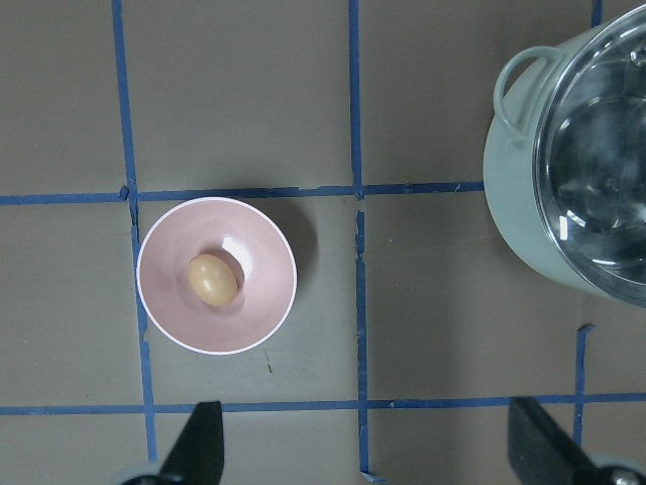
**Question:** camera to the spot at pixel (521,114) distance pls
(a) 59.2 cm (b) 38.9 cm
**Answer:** b

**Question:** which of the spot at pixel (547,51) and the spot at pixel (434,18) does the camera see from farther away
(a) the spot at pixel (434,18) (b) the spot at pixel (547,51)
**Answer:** a

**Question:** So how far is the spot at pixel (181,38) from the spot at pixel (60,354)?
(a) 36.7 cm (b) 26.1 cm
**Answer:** a

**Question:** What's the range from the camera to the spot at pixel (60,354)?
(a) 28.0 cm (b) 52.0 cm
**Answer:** b

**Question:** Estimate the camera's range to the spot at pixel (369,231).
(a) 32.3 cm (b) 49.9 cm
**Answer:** b

